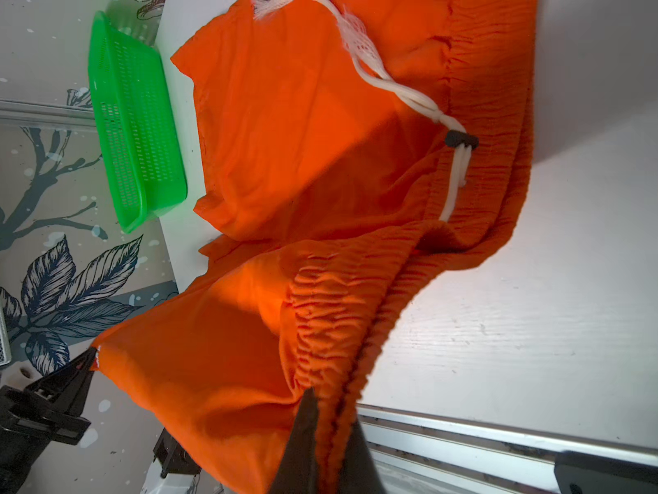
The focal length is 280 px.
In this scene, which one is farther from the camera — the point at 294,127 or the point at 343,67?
the point at 294,127

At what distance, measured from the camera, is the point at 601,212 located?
0.535 feet

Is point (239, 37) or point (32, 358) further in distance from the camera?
point (32, 358)

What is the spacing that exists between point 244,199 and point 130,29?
20.56 inches

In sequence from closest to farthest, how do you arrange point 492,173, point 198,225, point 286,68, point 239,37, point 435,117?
1. point 492,173
2. point 435,117
3. point 286,68
4. point 239,37
5. point 198,225

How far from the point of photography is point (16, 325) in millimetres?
596

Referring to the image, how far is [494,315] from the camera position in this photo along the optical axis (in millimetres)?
214

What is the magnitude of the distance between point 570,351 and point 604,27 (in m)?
0.18

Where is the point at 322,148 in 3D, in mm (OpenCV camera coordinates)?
(-7, -96, 288)

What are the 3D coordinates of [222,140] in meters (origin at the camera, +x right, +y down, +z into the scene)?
(-0.164, -0.153, 0.423)

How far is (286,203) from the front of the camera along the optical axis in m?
0.34

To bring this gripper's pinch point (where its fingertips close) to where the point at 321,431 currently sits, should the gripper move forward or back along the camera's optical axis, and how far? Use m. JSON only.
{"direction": "back", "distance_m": 0.023}

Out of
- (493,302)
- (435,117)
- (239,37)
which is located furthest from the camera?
(239,37)

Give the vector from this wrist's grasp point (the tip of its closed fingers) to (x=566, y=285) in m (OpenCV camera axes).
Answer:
(0.155, -0.026, 0.085)

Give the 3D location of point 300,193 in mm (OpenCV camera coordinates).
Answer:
(-34, -58, 321)

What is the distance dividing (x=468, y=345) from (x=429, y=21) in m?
0.23

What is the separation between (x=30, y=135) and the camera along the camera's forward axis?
683 mm

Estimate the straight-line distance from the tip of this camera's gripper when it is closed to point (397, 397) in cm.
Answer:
23.4

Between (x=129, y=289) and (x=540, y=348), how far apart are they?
879mm

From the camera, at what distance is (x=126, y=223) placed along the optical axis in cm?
66.8

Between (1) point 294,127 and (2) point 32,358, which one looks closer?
(1) point 294,127

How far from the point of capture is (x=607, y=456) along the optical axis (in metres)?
0.18

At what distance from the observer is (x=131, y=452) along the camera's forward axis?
2.196 ft

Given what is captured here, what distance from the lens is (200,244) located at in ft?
1.95

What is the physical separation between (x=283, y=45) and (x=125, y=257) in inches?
28.18

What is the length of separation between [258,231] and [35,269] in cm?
63.6

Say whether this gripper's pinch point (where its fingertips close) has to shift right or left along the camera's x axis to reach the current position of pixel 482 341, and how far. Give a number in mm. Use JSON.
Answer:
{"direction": "right", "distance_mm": 124}
